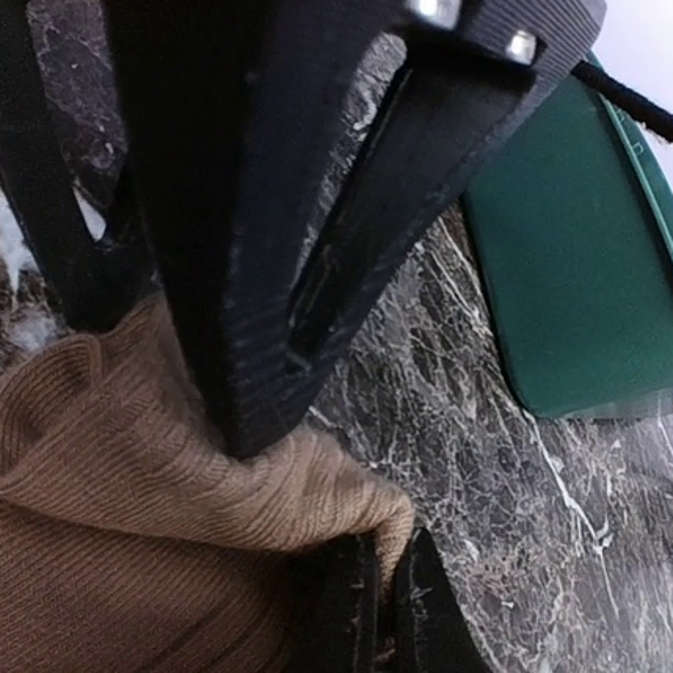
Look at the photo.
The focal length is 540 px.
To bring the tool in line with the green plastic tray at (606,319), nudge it right.
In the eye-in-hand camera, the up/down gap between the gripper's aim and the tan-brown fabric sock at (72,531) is 0.025m up.
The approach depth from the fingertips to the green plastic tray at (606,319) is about 0.104m.
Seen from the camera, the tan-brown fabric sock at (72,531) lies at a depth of 0.068m.
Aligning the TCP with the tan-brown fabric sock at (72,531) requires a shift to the left.
